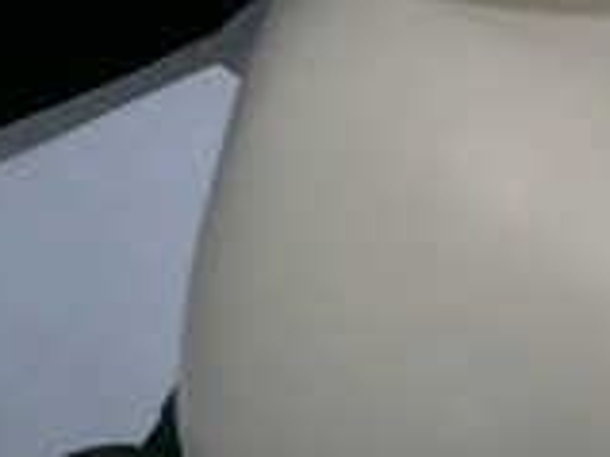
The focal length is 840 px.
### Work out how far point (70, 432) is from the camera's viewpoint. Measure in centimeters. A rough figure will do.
30 centimeters

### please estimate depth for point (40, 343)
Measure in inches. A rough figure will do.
13 inches

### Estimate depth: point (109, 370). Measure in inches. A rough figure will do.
12 inches

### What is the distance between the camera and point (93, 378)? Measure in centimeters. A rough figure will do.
31 centimeters

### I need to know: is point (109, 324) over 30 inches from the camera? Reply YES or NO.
NO

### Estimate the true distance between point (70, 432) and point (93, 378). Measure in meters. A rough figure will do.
0.02 meters

